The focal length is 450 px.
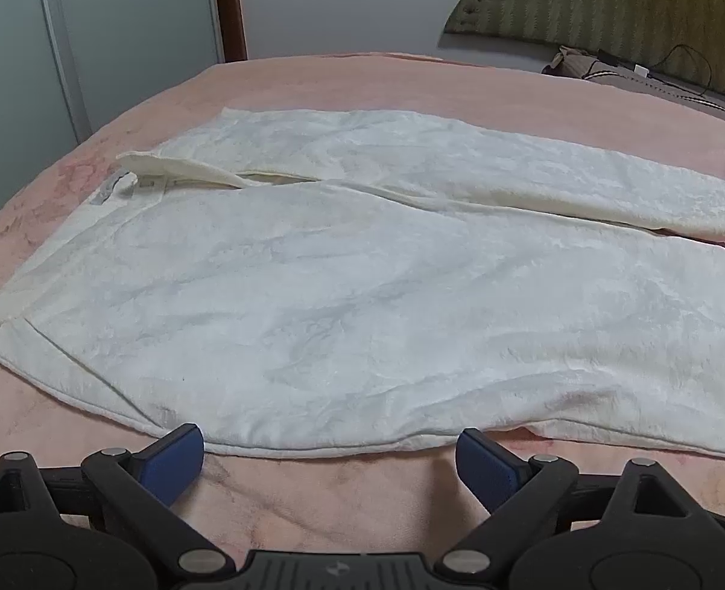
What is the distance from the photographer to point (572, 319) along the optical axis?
0.715 ft

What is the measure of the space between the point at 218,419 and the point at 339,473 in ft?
0.174

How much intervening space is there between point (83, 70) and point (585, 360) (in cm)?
111.8

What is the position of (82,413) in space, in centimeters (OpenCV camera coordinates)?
(-12.8, 5.3, 17.2)

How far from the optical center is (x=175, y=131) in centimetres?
43.6

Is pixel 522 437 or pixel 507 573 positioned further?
pixel 522 437

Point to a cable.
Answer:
(641, 71)

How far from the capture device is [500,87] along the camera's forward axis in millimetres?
593

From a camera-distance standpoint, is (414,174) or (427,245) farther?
(414,174)

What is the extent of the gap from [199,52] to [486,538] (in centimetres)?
158.9

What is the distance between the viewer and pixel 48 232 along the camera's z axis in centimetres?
29.3

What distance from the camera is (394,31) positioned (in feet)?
4.485

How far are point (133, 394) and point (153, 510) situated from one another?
11.9 cm

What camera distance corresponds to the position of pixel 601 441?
0.162 m

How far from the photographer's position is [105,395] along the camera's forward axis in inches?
6.89

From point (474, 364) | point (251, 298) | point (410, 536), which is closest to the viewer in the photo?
point (410, 536)

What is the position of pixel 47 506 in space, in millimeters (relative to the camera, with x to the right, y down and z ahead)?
(-59, 39, 63)

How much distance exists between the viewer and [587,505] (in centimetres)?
8.9

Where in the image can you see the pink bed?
[44, 458]
